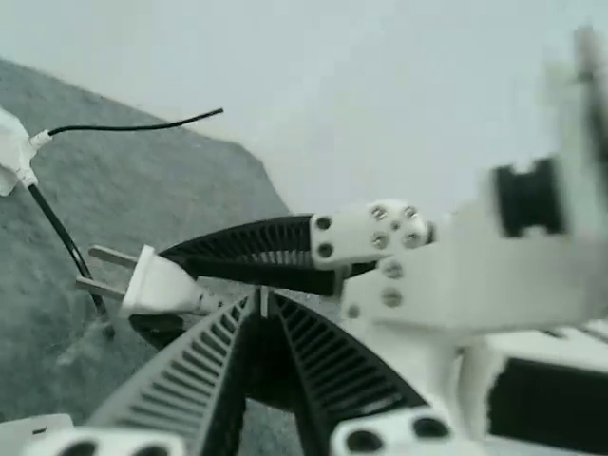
1. Work out how far the spot at pixel <151, 55> is from the spot at pixel <172, 235>. (Unit: mm) No need to be exact. Digits only.
200
2. Report the depth value at the spot at pixel <172, 235>. (Unit: mm) No need to be exact. Digits only.
332
3. which one closer to camera, the spot at pixel <151, 402> or the spot at pixel <151, 55>?
spot at pixel <151, 402>
4. Say which is nearer to the lens: the spot at pixel <184, 112> or the spot at pixel <88, 342>.
spot at pixel <88, 342>
5. camera-to-spot at pixel <92, 298> minus camera-to-spot at pixel <415, 403> in mm? No need to be exact. Digits only.
174
